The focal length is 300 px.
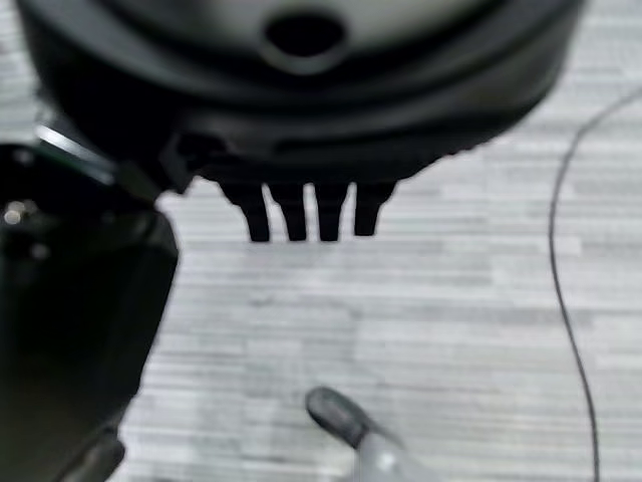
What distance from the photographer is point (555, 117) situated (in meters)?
0.739

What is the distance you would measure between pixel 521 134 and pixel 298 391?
781 millimetres

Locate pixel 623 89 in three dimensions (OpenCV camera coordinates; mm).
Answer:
(760, -405, 745)

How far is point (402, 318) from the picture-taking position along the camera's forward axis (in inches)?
25.75

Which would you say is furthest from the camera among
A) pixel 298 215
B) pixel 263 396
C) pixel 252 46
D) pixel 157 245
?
pixel 263 396

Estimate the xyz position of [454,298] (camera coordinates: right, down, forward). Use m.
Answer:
(0.289, 0.102, 0.652)

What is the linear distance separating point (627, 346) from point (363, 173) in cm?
83.3

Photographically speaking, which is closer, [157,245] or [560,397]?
[157,245]

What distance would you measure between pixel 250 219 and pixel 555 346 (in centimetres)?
72.4

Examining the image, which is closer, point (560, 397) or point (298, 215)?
point (298, 215)

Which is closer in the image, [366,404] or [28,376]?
[28,376]

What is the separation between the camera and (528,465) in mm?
572

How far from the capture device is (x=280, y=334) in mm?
608

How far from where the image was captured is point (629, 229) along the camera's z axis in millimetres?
660

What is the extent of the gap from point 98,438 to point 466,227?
28.87 inches

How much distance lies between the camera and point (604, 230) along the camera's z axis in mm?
665

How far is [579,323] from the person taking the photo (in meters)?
0.623

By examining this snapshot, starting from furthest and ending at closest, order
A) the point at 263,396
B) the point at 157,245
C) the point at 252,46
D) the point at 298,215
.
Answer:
the point at 263,396 > the point at 298,215 > the point at 157,245 > the point at 252,46

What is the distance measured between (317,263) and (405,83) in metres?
0.614

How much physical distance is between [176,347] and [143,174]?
2.160ft

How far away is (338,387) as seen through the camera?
1.994ft

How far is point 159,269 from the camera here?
2.80 inches

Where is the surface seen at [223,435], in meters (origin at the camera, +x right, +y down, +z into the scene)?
(-0.185, 0.349, 0.577)
